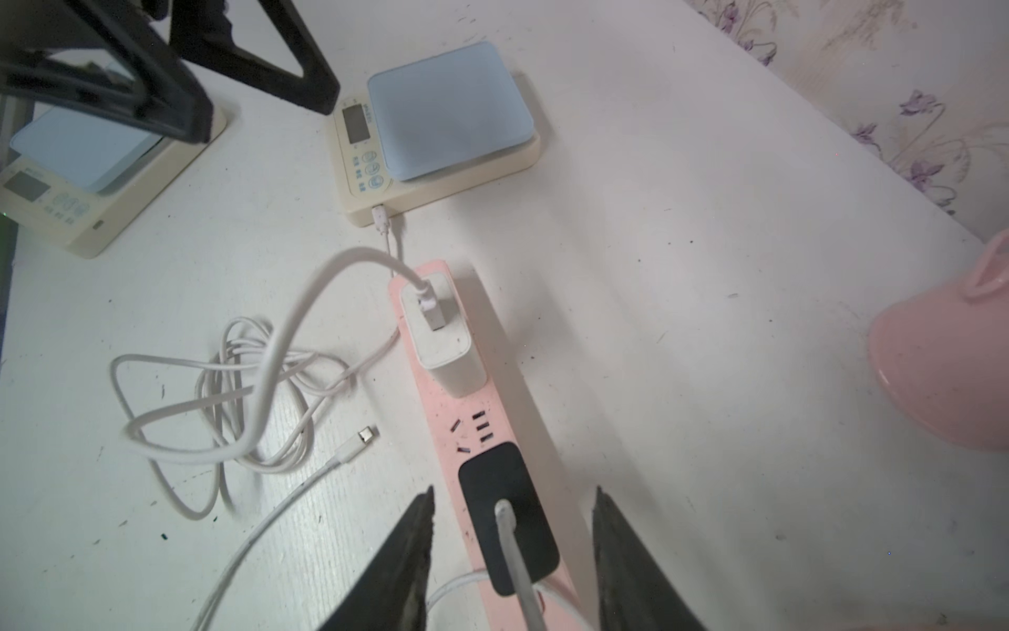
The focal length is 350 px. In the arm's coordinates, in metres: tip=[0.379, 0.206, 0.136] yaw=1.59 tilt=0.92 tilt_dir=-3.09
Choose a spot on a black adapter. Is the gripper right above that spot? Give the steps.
Black adapter: pixel (480, 492)
Spot straight below the gripper: (514, 510)
Error right in the image ≈ -0.014 m
Error up in the image ≈ 0.006 m
Image right, in the arm's axes = (cos(yaw), sin(yaw)) = (cos(1.59), sin(1.59)) = (-0.019, 1.000)
Image up, in the arm's axes = (-sin(yaw), cos(yaw)) = (-1.000, -0.019)
Move = error right × image right + error up × image up = -0.014 × (-0.019, 1.000) + 0.006 × (-1.000, -0.019) = (-0.006, -0.014) m
New position = tip + move = (0.379, 0.206) + (-0.006, -0.014) = (0.373, 0.192) m
Length of the move = √((-0.006)² + (-0.014)²) = 0.015 m
Lined up (within 0.02 m)? 0.015 < 0.02, so yes
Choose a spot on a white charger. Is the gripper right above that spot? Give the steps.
White charger: pixel (442, 339)
Spot straight below the gripper: (514, 510)
Error right in the image ≈ -0.033 m
Error up in the image ≈ 0.066 m
Image right, in the arm's axes = (cos(yaw), sin(yaw)) = (cos(1.59), sin(1.59)) = (-0.019, 1.000)
Image up, in the arm's axes = (-sin(yaw), cos(yaw)) = (-1.000, -0.019)
Move = error right × image right + error up × image up = -0.033 × (-0.019, 1.000) + 0.066 × (-1.000, -0.019) = (-0.065, -0.034) m
New position = tip + move = (0.379, 0.206) + (-0.065, -0.034) = (0.314, 0.172) m
Length of the move = √((-0.065)² + (-0.034)²) = 0.073 m
Lined up (within 0.02 m)? 0.073 ≥ 0.02, so no
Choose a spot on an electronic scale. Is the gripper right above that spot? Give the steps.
Electronic scale: pixel (448, 110)
Spot straight below the gripper: (514, 510)
Error right in the image ≈ -0.058 m
Error up in the image ≈ 0.282 m
Image right, in the arm's axes = (cos(yaw), sin(yaw)) = (cos(1.59), sin(1.59)) = (-0.019, 1.000)
Image up, in the arm's axes = (-sin(yaw), cos(yaw)) = (-1.000, -0.019)
Move = error right × image right + error up × image up = -0.058 × (-0.019, 1.000) + 0.282 × (-1.000, -0.019) = (-0.281, -0.063) m
New position = tip + move = (0.379, 0.206) + (-0.281, -0.063) = (0.098, 0.143) m
Length of the move = √((-0.281)² + (-0.063)²) = 0.288 m
Lined up (within 0.02 m)? 0.288 ≥ 0.02, so no
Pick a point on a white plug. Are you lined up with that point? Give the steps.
White plug: pixel (381, 216)
Spot straight below the gripper: (514, 510)
Error right in the image ≈ -0.107 m
Error up in the image ≈ 0.192 m
Image right, in the arm's axes = (cos(yaw), sin(yaw)) = (cos(1.59), sin(1.59)) = (-0.019, 1.000)
Image up, in the arm's axes = (-sin(yaw), cos(yaw)) = (-1.000, -0.019)
Move = error right × image right + error up × image up = -0.107 × (-0.019, 1.000) + 0.192 × (-1.000, -0.019) = (-0.190, -0.111) m
New position = tip + move = (0.379, 0.206) + (-0.190, -0.111) = (0.189, 0.095) m
Length of the move = √((-0.190)² + (-0.111)²) = 0.220 m
Lined up (within 0.02 m)? 0.220 ≥ 0.02, so no
